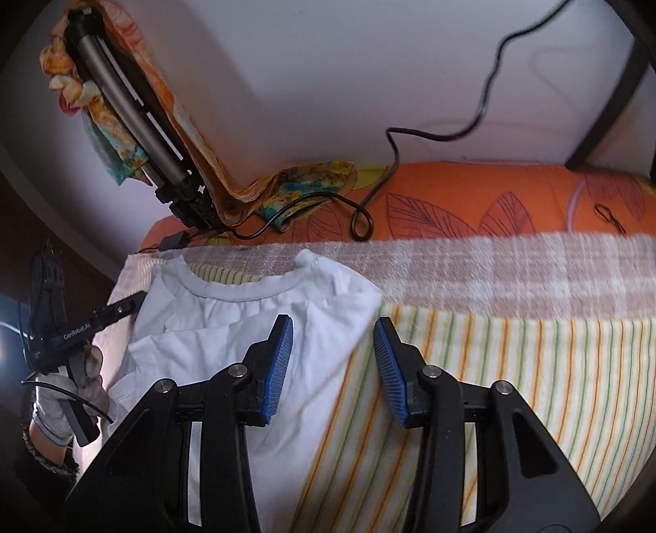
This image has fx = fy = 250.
| the striped cloth seen at (492, 369) depth from viewpoint | 8.3 cm. |
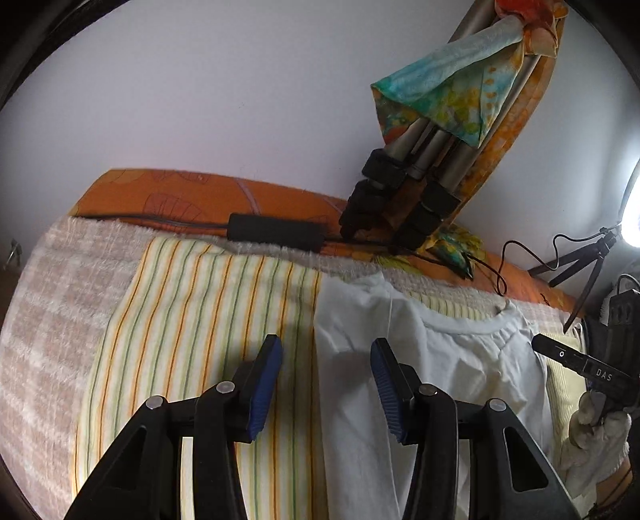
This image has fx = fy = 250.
| the tripod seen at (385, 169) depth from viewpoint | 14.6 cm. |
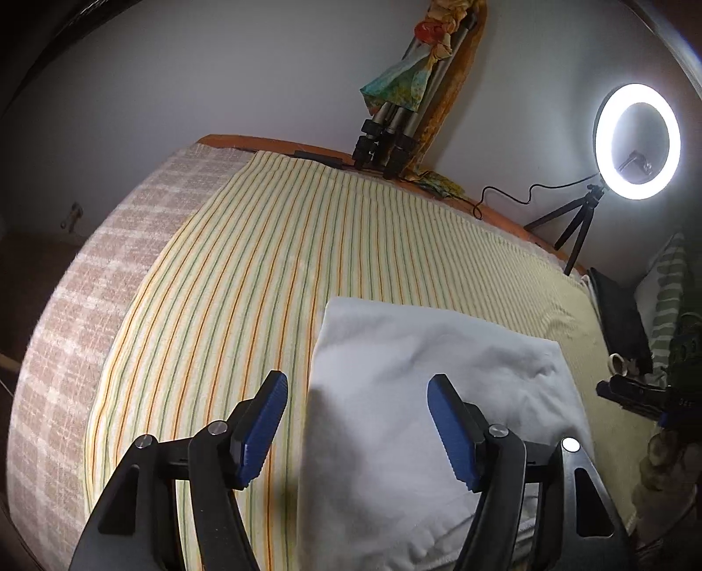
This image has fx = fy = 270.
| the spot at pixel (240, 467) depth from viewpoint | 6.2 cm. |
